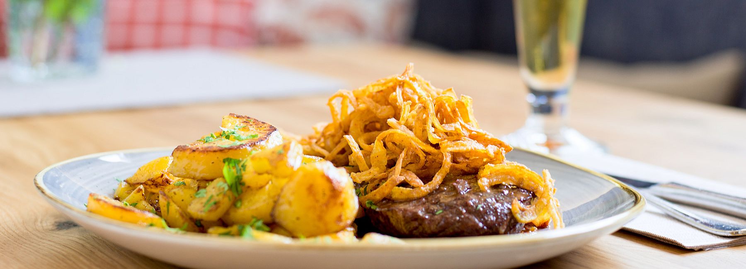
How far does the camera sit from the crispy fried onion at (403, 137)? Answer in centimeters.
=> 50.3 centimeters
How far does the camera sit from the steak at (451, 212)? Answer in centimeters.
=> 45.8 centimeters
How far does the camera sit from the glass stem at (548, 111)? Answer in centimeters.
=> 77.6 centimeters
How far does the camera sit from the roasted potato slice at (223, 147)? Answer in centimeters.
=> 45.6 centimeters
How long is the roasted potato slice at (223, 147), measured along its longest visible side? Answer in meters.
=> 0.047 meters
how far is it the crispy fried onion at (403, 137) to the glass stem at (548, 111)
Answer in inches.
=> 11.5 inches
